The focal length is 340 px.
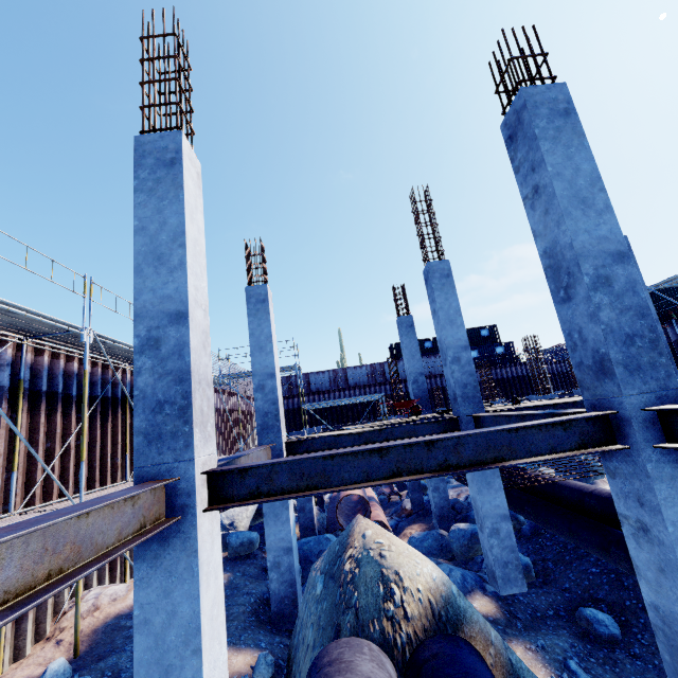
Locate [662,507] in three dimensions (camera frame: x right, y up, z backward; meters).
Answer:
(3.08, -1.61, -3.23)

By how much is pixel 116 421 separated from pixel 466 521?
12.8 m

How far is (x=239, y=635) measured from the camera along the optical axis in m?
6.74

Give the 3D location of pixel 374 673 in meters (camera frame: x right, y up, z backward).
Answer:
(0.33, -3.07, -3.11)

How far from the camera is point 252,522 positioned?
1399cm

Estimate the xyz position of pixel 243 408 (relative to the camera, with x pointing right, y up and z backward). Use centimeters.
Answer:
(-737, -533, -2605)

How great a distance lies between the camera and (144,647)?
9.89ft

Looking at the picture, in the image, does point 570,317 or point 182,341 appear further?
point 570,317

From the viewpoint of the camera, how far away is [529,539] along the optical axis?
426 inches

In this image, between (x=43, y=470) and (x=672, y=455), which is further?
(x=43, y=470)

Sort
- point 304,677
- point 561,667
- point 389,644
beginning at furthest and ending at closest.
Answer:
point 561,667 > point 304,677 > point 389,644

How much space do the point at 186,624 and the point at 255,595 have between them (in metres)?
6.48

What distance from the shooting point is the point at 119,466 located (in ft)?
36.1

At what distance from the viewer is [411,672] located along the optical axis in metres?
3.62

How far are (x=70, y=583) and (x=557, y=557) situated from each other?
38.3ft

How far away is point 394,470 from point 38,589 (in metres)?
2.83

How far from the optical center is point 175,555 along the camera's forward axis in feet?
10.4

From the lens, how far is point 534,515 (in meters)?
9.41

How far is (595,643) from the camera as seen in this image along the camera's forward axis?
22.1 ft

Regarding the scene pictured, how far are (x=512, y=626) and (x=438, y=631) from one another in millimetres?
4825

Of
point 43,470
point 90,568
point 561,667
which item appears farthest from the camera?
point 43,470

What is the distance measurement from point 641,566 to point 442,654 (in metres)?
2.28

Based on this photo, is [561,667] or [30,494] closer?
[561,667]
